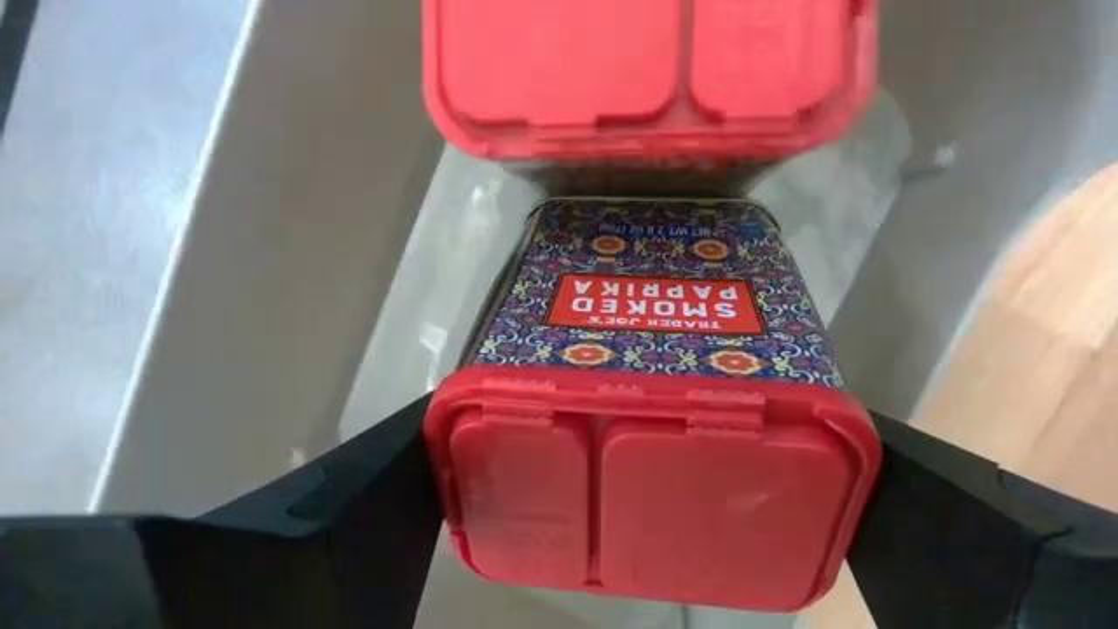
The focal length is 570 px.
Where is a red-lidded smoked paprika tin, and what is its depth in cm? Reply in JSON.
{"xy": [654, 444], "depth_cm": 8.1}
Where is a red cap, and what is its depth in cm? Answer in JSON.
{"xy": [669, 488], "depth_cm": 8.5}
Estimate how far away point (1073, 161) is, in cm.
14.9
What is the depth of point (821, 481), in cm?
7.9
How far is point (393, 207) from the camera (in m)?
0.155
